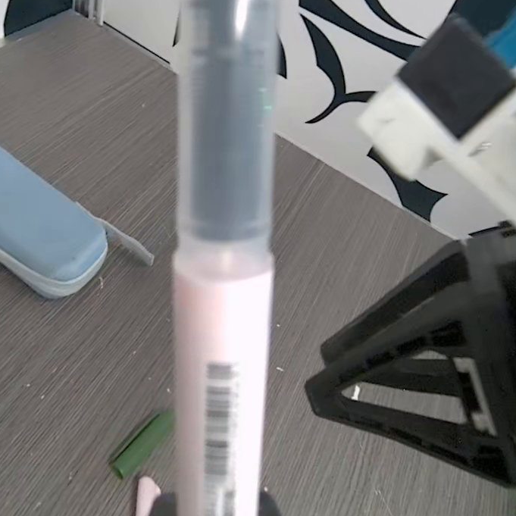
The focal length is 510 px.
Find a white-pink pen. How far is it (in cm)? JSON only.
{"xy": [208, 479], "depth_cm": 6.0}
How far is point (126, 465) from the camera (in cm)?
35.8
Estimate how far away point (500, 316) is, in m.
0.17
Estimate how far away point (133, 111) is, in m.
0.63
